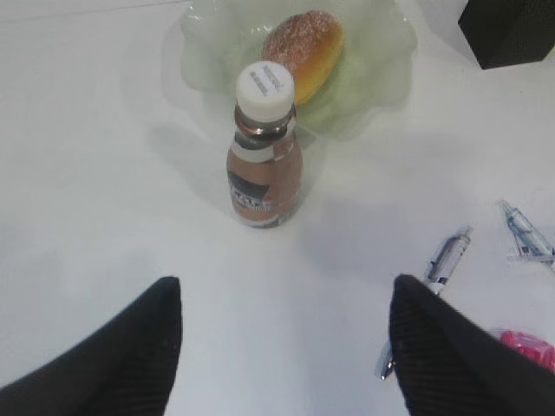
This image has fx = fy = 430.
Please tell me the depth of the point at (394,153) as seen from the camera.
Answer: 40.9 centimeters
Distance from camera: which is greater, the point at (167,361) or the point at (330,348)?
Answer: The point at (330,348)
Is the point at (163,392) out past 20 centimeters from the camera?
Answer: No
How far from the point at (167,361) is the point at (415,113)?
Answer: 38.4 centimeters
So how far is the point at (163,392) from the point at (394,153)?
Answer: 34.6 centimeters
